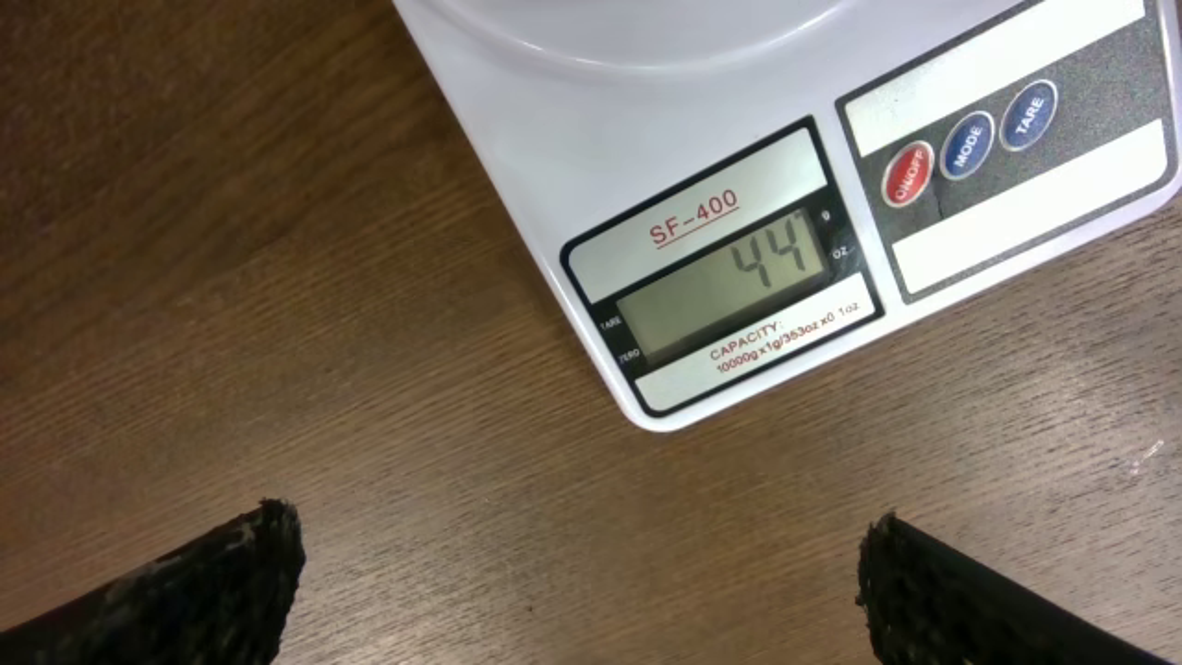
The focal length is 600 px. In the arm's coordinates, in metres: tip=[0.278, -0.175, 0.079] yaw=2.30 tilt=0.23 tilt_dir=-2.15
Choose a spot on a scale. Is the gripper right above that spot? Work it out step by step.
Scale: at (782, 167)
Where the gripper would land: (605, 397)
Error right in the picture ≈ 0.041 m
Error up in the picture ≈ 0.061 m
Picture right, in the arm's axes = (cos(yaw), sin(yaw)) = (cos(2.30), sin(2.30)) = (-0.666, 0.746)
Picture up, in the arm's axes = (-sin(yaw), cos(yaw)) = (-0.746, -0.666)
Move = error right × picture right + error up × picture up = 0.041 × (-0.666, 0.746) + 0.061 × (-0.746, -0.666) = (-0.073, -0.010) m
Target = tip + move = (0.278, -0.175) + (-0.073, -0.010) = (0.205, -0.185) m
Length of the move = √((-0.073)² + (-0.010)²) = 0.074 m
Lined up (within 0.02 m)? 0.074 ≥ 0.02, so no
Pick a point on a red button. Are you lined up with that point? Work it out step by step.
Red button: at (909, 172)
Where the gripper would land: (605, 397)
Error right in the picture ≈ 0.072 m
Error up in the picture ≈ 0.060 m
Picture right, in the arm's axes = (cos(yaw), sin(yaw)) = (cos(2.30), sin(2.30)) = (-0.666, 0.746)
Picture up, in the arm's axes = (-sin(yaw), cos(yaw)) = (-0.746, -0.666)
Move = error right × picture right + error up × picture up = 0.072 × (-0.666, 0.746) + 0.060 × (-0.746, -0.666) = (-0.093, 0.014) m
Target = tip + move = (0.278, -0.175) + (-0.093, 0.014) = (0.185, -0.161) m
Length of the move = √((-0.093)² + 0.014²) = 0.094 m
Lined up (within 0.02 m)? 0.094 ≥ 0.02, so no
